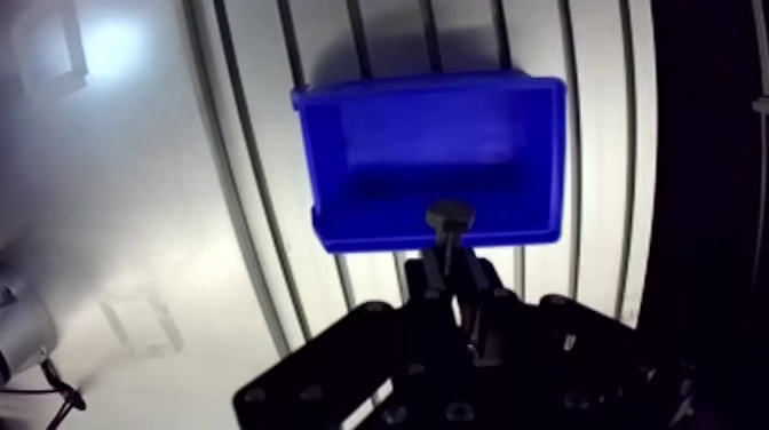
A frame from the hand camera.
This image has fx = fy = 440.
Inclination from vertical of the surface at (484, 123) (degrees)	88
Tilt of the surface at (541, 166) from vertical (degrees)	0
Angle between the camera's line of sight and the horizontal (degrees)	66
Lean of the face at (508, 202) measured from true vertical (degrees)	6
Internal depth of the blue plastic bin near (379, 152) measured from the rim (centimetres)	7
